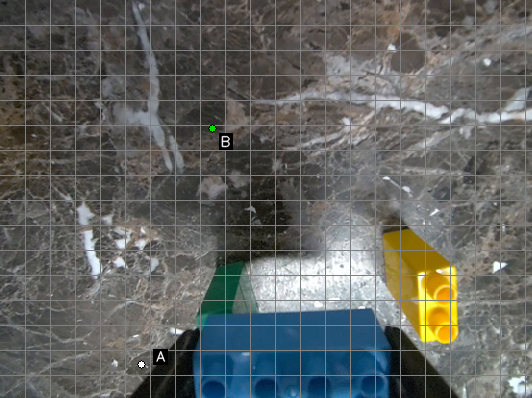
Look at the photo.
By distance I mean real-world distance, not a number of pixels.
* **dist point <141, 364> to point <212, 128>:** 13.8 centimeters.
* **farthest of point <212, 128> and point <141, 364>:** Point <141, 364>.
